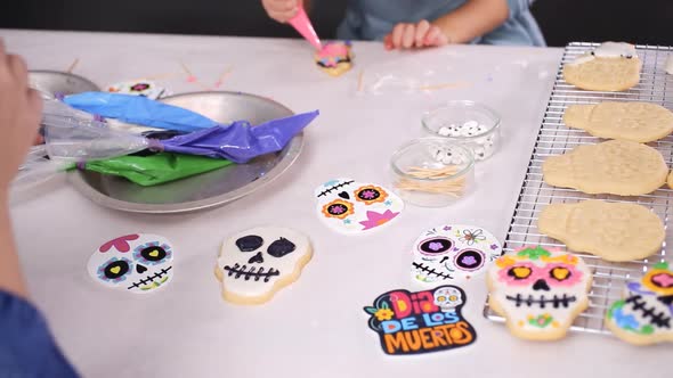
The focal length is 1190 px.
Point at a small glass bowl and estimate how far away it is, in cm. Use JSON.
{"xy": [432, 172], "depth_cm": 105.3}
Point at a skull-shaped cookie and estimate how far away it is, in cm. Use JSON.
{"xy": [538, 292], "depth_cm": 88.0}
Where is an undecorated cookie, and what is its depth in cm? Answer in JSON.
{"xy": [605, 229], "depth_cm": 92.8}
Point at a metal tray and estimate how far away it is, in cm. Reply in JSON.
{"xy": [208, 181], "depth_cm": 110.5}
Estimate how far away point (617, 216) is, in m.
0.940
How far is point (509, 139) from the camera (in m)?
1.111
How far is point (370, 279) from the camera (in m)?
0.942
